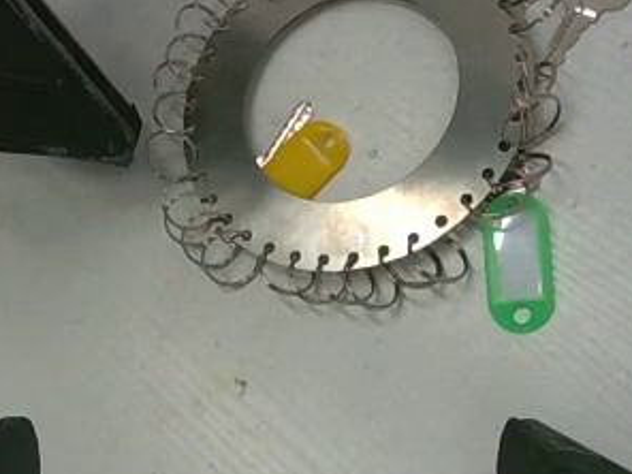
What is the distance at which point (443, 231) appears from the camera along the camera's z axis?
0.973ft

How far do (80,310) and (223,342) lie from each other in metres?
0.070

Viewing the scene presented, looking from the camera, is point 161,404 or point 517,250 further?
point 161,404

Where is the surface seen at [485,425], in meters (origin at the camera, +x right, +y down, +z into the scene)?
(0.058, 0.065, 0.284)

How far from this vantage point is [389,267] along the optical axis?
30.6 cm

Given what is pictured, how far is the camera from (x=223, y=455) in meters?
0.313

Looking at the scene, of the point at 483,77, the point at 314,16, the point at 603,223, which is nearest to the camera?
the point at 603,223

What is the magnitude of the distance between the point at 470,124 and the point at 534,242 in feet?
0.158

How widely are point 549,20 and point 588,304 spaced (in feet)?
0.342

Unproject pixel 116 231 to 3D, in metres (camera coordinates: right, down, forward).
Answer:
(-0.084, -0.002, 0.355)

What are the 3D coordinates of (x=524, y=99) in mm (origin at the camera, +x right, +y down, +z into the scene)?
(72, -47, 301)

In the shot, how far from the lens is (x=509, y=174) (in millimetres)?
301

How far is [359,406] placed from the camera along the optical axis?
301 mm

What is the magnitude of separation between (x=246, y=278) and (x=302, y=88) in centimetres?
7.9

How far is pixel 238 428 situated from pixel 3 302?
129mm

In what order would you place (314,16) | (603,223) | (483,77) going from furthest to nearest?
(314,16) > (483,77) > (603,223)

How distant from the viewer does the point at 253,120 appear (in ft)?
1.132

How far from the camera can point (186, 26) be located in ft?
1.214

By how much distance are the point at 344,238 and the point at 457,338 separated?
0.179 ft

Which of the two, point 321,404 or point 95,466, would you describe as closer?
point 321,404

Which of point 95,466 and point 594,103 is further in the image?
point 95,466

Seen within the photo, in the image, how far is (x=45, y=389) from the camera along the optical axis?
1.138ft

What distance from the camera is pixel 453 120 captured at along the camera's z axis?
31.1 centimetres
